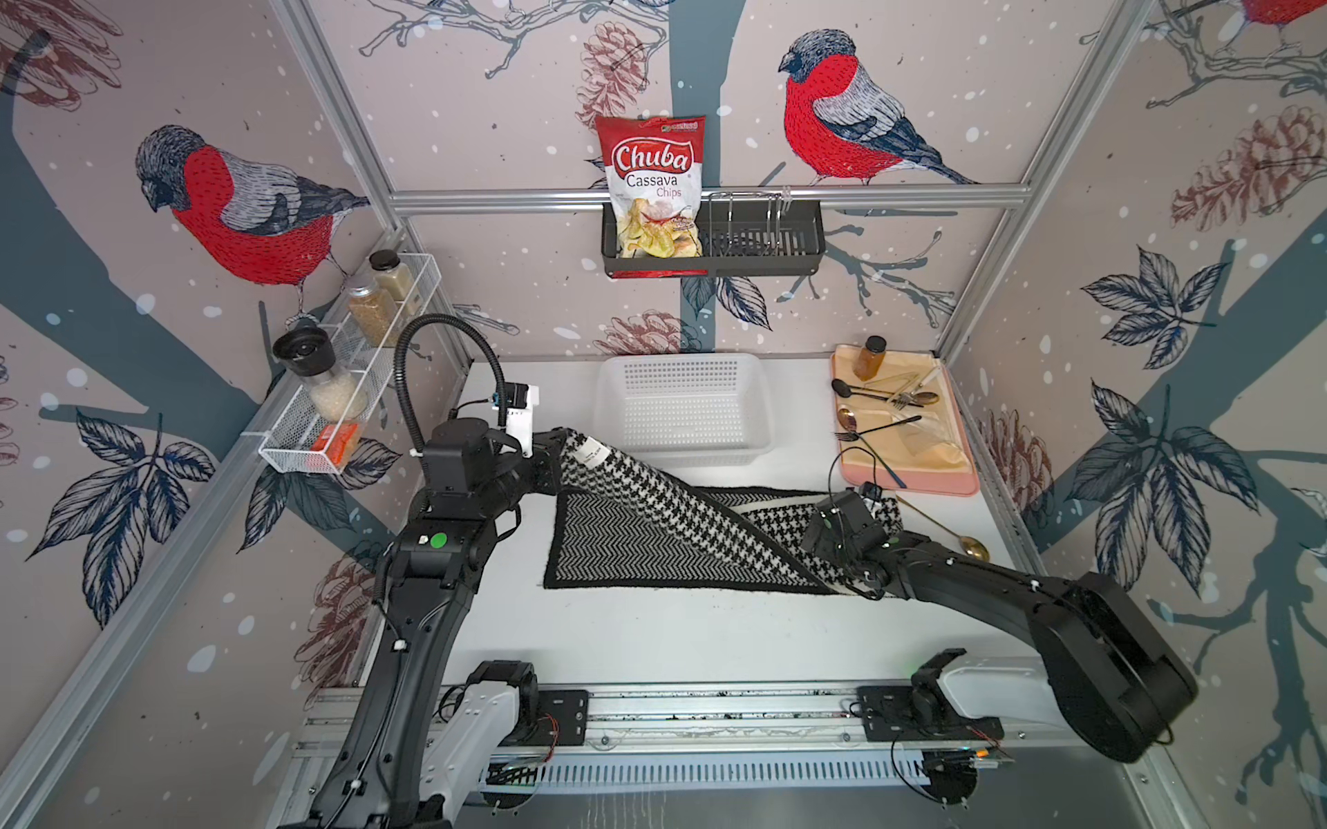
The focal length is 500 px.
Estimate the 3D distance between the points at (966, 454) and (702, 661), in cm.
66.8
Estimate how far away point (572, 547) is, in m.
0.919
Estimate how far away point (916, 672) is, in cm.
69.0
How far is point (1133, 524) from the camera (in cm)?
76.3
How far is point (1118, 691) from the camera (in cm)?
41.9
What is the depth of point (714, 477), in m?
1.008
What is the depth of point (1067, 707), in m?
0.447
